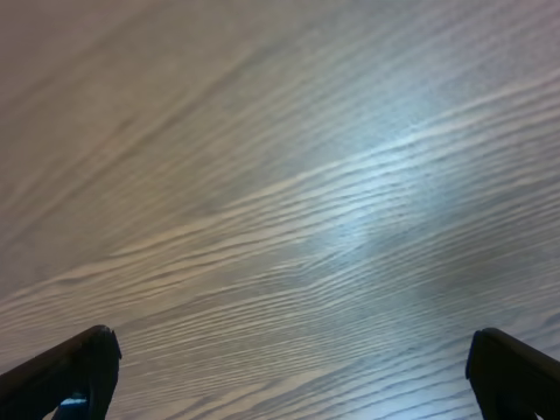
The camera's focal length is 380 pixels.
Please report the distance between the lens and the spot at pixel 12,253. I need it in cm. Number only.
44.9
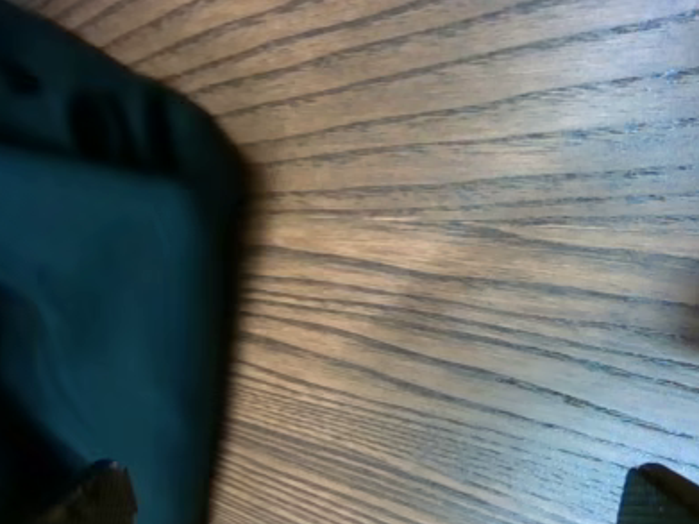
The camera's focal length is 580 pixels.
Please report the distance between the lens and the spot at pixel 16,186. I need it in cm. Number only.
19.0
